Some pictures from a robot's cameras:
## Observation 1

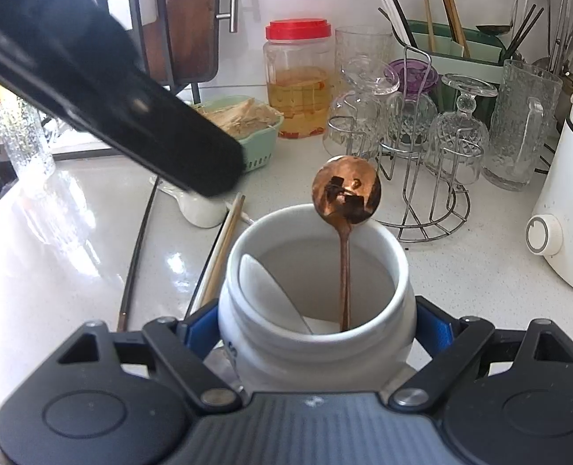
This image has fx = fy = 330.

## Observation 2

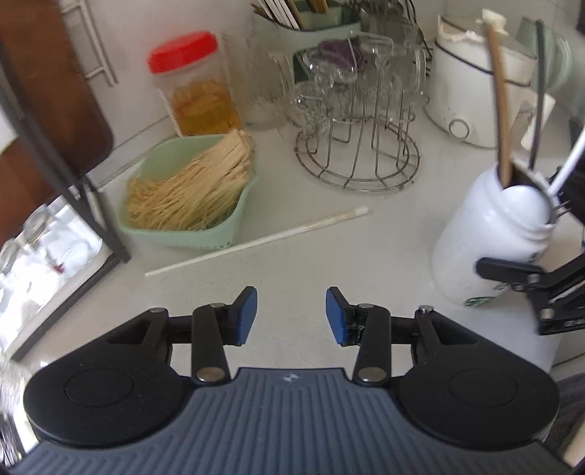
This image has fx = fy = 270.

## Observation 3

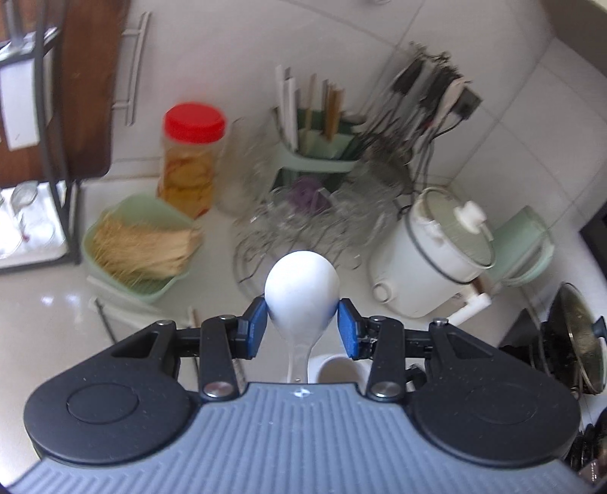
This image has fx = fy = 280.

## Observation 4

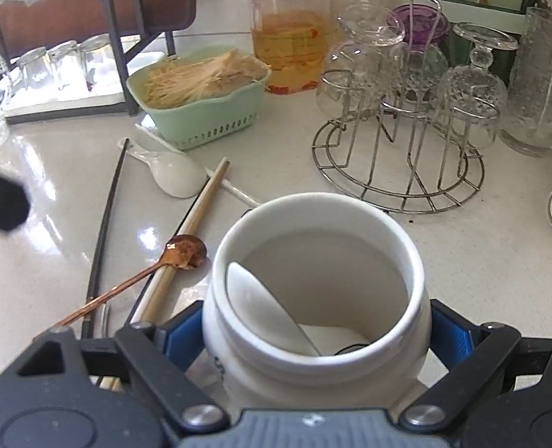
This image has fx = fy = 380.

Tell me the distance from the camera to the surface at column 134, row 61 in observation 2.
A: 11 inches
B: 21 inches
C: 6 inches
A
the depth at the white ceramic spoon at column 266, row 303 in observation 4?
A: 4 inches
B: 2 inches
A
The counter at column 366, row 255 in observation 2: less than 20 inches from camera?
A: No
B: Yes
B
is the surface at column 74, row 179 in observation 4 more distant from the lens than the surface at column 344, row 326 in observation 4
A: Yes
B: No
A
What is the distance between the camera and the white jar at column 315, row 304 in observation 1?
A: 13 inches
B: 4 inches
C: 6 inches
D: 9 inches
C
